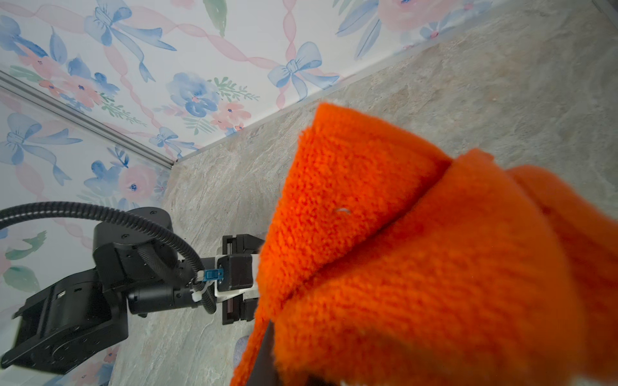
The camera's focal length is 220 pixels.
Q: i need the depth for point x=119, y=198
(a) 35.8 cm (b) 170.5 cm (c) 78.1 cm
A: (c) 78.1 cm
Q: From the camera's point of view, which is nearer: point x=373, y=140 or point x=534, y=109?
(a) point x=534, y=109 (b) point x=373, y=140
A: (b) point x=373, y=140
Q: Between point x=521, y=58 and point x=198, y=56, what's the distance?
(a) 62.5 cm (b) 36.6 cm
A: (a) 62.5 cm
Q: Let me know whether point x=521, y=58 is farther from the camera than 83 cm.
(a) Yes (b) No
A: (b) No
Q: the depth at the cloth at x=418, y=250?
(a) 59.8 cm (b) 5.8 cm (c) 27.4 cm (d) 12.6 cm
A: (b) 5.8 cm
